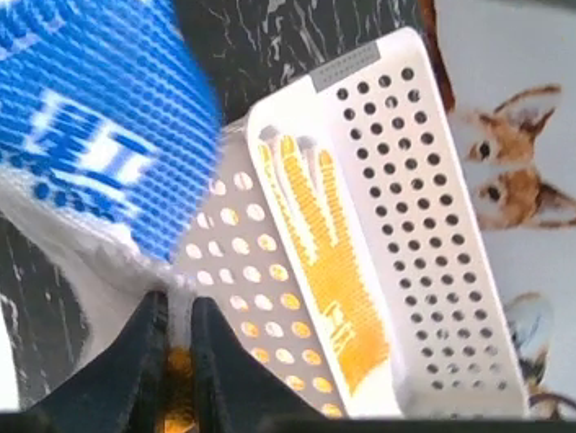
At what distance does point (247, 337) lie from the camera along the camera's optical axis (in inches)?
12.55

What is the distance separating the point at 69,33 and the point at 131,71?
1.7 centimetres

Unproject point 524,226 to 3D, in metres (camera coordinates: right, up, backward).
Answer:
(0.248, -0.011, -0.727)

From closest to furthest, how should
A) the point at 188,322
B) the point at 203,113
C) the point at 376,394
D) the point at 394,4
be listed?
the point at 188,322 < the point at 203,113 < the point at 376,394 < the point at 394,4

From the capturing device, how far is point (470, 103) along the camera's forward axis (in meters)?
0.73

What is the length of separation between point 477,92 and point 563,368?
1.014 ft

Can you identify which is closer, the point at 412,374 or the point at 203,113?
the point at 203,113

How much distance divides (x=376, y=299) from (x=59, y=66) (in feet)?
1.29

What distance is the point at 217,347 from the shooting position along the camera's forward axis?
0.11 metres

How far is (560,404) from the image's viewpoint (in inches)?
29.16

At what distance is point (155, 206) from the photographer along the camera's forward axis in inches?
6.02

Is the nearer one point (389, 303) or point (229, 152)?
point (229, 152)

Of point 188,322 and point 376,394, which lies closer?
point 188,322

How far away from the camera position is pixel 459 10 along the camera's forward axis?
721mm

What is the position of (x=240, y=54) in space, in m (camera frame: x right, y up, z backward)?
(-0.031, 0.103, -0.409)

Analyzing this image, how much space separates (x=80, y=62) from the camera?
0.433 feet

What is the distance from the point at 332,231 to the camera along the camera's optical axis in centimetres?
42.9

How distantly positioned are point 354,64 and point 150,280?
233 mm

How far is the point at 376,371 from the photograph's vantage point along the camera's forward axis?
448mm

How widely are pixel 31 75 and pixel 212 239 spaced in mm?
183

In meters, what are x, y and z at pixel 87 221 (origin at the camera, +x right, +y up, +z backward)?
(-0.044, -0.001, -0.137)

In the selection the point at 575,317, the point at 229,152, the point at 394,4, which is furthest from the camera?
the point at 575,317

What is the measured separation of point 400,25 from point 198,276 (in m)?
0.39
